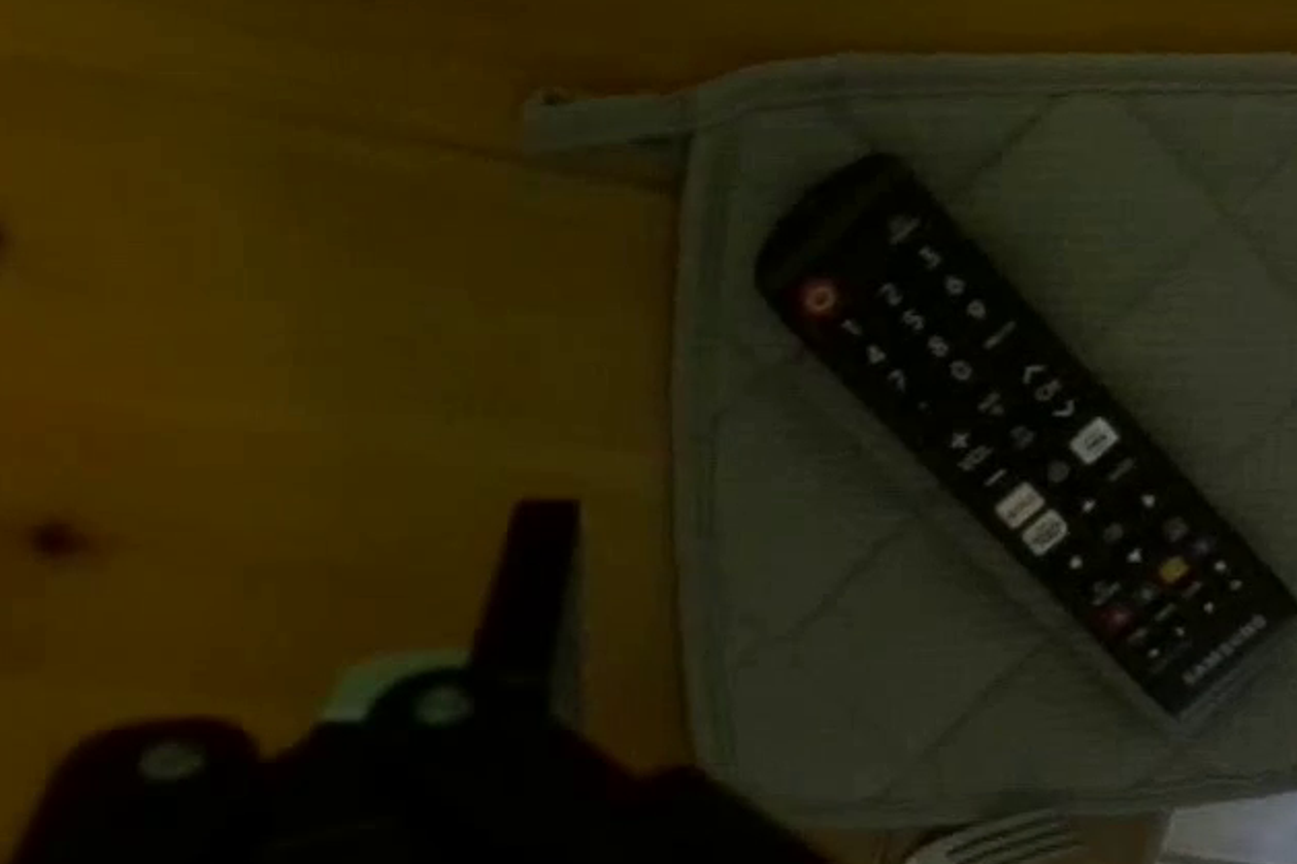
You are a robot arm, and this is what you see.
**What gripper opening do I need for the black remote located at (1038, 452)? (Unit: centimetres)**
4.6 centimetres

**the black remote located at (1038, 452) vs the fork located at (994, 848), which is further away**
the fork

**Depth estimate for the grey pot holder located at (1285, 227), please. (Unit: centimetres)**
39.2 centimetres

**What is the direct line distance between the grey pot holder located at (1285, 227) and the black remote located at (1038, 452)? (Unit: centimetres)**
9.2 centimetres

